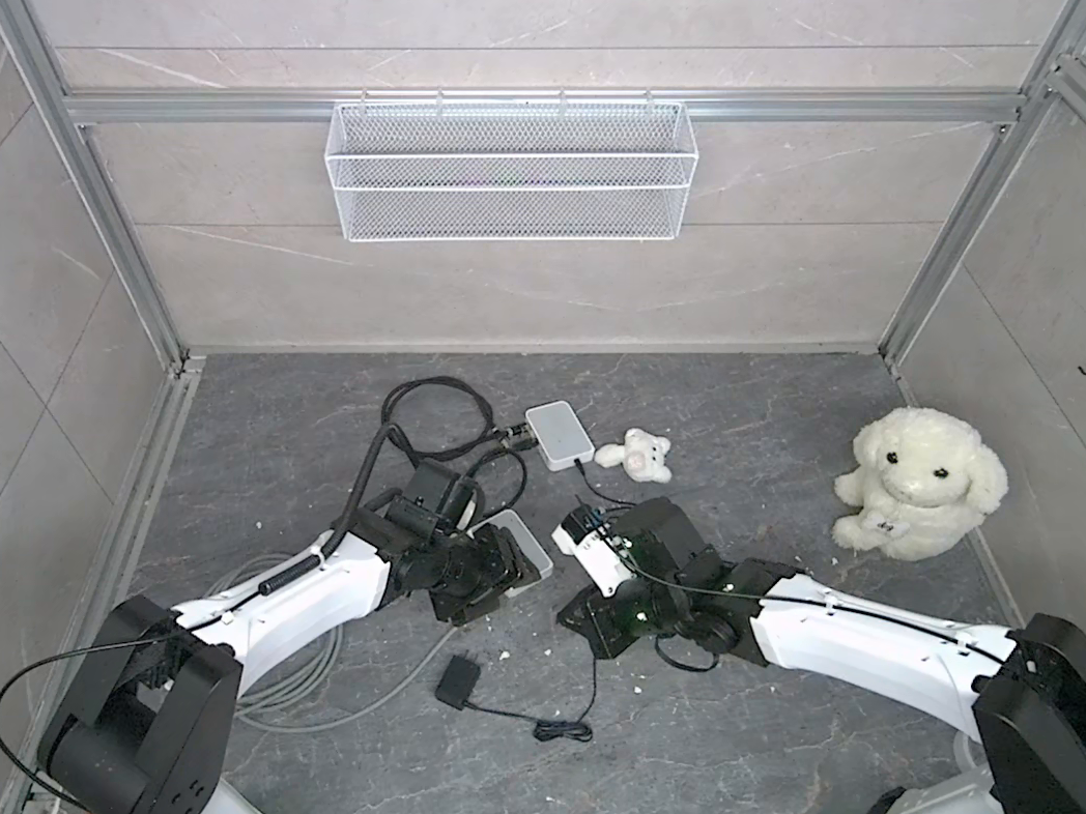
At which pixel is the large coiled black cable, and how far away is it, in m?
(411, 384), 1.187 m
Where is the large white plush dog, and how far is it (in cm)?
(919, 487), 86.9 cm
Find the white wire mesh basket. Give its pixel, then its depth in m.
(509, 180), 0.963 m
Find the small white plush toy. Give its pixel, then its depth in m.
(640, 455), 1.052 m
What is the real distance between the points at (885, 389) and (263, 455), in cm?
96.9
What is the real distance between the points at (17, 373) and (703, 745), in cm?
89.7
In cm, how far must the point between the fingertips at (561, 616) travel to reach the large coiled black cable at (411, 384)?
47.9
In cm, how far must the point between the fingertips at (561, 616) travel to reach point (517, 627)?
9.6
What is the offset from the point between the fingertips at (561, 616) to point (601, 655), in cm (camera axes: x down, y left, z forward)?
1.2, -3.3, -9.9
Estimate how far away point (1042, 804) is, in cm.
44.4
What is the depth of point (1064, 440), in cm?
91.9
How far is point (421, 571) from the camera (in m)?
0.672
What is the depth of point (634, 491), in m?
1.063
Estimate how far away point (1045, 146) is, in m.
0.954
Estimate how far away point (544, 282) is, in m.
1.177
